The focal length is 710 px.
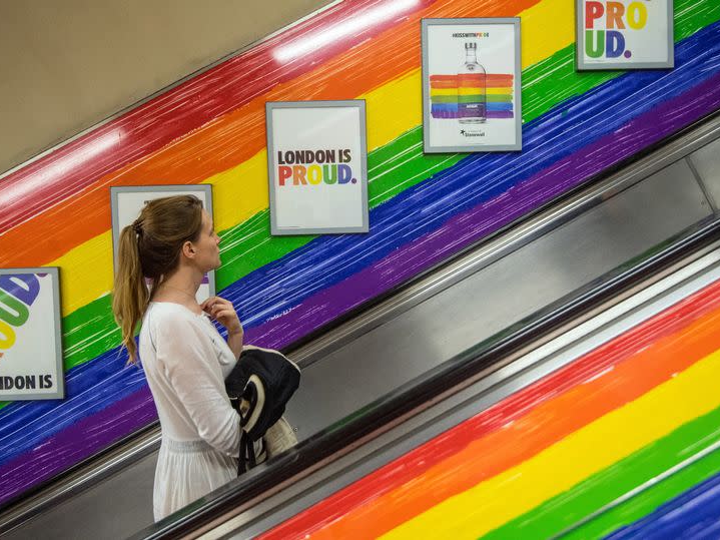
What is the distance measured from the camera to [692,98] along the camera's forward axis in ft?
12.9

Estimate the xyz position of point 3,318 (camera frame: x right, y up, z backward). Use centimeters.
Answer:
(-189, -25, -373)

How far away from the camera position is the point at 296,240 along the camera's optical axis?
149 inches

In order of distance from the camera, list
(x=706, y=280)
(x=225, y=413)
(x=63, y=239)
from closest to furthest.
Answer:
(x=706, y=280)
(x=225, y=413)
(x=63, y=239)

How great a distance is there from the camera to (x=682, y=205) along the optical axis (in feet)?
12.4

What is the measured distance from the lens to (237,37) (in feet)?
12.3

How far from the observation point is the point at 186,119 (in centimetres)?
370

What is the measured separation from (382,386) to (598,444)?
2.30 metres

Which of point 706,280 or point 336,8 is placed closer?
point 706,280

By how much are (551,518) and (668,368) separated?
400mm

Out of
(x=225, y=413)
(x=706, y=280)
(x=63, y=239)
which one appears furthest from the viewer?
(x=63, y=239)

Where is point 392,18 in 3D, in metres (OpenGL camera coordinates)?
(0.17, 1.33, -3.76)

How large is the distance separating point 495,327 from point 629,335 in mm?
2245

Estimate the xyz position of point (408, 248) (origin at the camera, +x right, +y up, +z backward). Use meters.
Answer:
(0.26, 0.11, -3.83)

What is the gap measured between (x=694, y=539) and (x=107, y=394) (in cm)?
307

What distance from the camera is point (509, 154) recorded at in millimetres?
3857

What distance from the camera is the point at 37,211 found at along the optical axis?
3.67 m

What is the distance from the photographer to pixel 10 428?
12.2 ft

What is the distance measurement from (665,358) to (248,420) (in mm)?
1042

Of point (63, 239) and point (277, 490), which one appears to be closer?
point (277, 490)

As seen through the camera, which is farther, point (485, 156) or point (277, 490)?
point (485, 156)

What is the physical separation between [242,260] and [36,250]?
1066mm

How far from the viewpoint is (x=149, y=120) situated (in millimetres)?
3693
